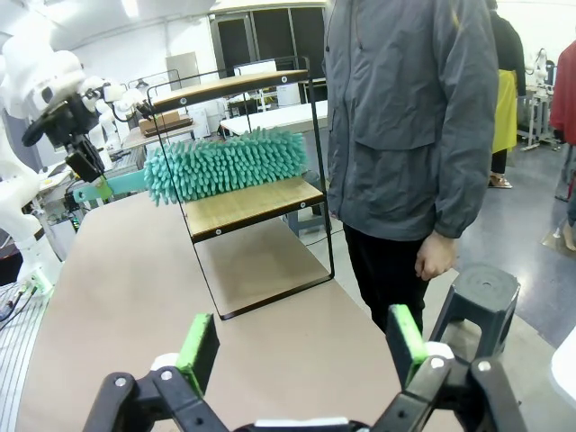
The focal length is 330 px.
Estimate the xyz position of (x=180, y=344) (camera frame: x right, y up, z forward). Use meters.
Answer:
(-0.169, -0.189, 0.464)

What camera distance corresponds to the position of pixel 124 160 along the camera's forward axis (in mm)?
2349

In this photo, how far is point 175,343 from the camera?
46.6 cm

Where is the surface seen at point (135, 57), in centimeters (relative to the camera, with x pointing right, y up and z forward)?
(-296.3, 321.6, 520.8)

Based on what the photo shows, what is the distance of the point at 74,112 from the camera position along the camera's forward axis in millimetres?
410

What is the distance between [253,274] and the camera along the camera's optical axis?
60.1 cm

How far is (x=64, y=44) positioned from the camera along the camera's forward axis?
4.046 meters

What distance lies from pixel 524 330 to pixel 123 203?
1.771 m

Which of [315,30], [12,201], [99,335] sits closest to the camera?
[99,335]

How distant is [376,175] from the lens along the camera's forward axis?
63.1 centimetres

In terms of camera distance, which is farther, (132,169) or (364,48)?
(132,169)

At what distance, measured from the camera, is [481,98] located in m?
0.433

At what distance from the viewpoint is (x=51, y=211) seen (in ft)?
7.283

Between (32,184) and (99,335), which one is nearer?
(99,335)

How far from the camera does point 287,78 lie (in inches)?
15.16

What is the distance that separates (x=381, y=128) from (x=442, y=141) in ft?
0.383

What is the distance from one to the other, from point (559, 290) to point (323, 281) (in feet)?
5.285

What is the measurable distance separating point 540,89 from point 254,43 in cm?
590.8

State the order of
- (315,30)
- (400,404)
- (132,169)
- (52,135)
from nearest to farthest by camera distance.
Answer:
(400,404), (52,135), (132,169), (315,30)

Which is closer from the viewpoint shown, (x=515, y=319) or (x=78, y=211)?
(x=515, y=319)

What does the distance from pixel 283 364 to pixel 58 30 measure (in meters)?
5.583

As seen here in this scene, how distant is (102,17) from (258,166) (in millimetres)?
5586

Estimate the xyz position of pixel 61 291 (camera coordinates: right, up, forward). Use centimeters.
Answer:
(-53.9, -16.1, 62.6)
